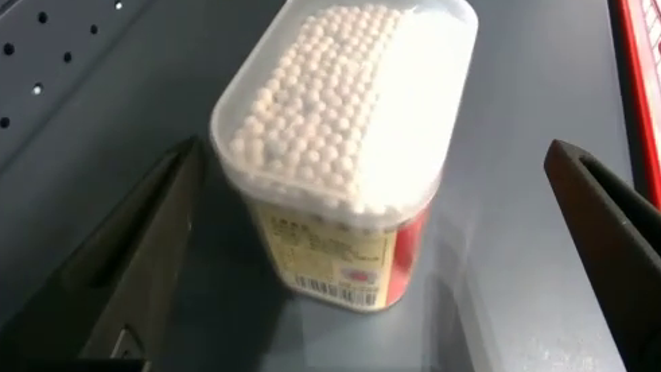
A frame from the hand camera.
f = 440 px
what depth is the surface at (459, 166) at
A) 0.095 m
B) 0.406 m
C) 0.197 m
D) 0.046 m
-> C
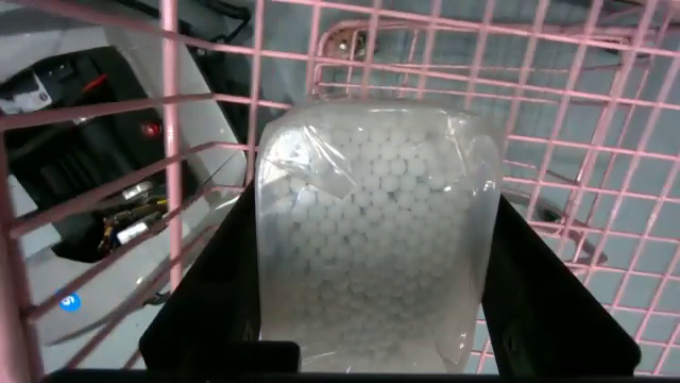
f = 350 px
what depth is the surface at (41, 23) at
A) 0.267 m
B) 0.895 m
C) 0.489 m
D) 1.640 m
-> C
